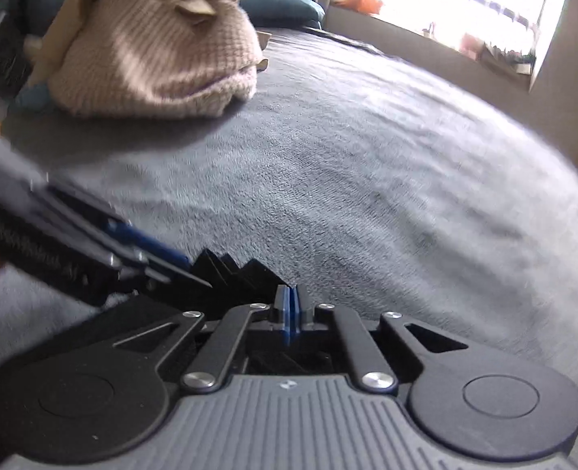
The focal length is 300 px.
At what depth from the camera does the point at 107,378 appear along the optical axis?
5.5 cm

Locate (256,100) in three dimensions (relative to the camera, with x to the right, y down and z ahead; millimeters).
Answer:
(-49, -206, 428)

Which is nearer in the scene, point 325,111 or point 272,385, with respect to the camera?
point 272,385

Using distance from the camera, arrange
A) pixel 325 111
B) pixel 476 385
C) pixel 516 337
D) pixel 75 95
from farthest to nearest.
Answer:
pixel 325 111 > pixel 75 95 > pixel 516 337 > pixel 476 385

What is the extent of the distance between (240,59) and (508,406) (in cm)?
45.3

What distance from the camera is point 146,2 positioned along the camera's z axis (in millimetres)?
293

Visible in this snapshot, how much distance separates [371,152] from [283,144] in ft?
0.379

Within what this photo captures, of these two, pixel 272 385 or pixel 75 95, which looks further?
pixel 75 95

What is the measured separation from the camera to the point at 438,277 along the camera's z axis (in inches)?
9.58

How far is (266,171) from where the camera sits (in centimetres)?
30.8

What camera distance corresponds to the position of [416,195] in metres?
0.323

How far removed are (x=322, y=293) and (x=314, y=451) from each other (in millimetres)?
174

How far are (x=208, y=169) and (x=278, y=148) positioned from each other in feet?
0.300

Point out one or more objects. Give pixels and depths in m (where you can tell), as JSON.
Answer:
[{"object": "bright window", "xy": [457, 6]}, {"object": "dark blue pillow", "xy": [275, 3]}, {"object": "beige knitted garment", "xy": [153, 59], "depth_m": 0.317}, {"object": "black garment", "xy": [243, 272]}]

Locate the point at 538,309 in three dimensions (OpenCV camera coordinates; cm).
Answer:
(26.6, 8.0, 23.3)

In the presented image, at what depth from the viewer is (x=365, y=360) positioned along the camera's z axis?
6.8cm

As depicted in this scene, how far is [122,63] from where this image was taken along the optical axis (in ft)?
0.949

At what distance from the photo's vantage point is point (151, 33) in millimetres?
310
